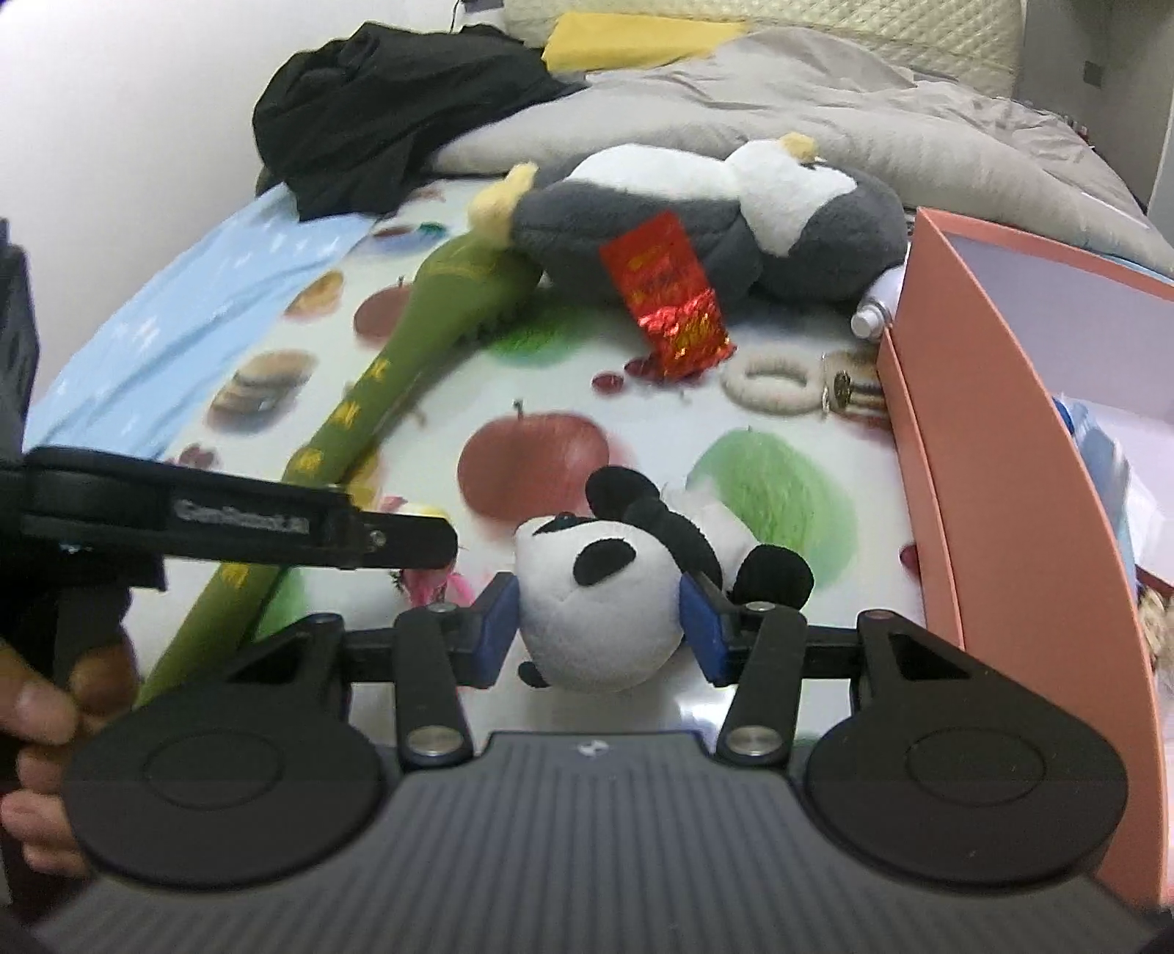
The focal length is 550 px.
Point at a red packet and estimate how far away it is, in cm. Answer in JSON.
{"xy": [654, 266], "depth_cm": 33.1}
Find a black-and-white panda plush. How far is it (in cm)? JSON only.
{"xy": [596, 581], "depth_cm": 12.8}
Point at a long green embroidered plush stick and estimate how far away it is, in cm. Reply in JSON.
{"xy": [467, 286], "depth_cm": 35.7}
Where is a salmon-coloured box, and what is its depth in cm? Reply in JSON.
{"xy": [984, 422], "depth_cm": 17.9}
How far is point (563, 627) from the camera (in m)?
0.127
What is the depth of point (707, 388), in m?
0.334
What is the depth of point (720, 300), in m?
0.356
